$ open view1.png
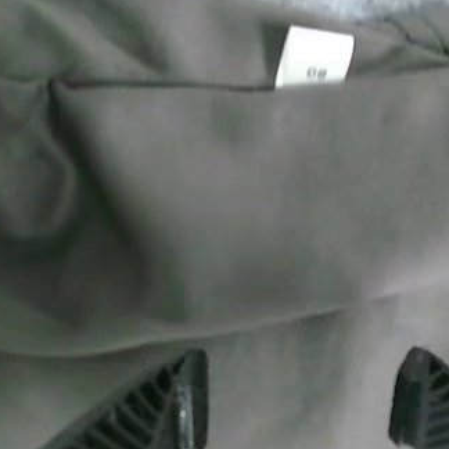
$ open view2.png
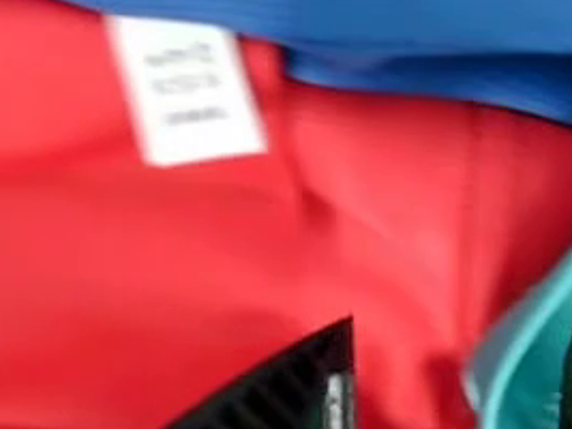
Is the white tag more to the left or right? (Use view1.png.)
Right

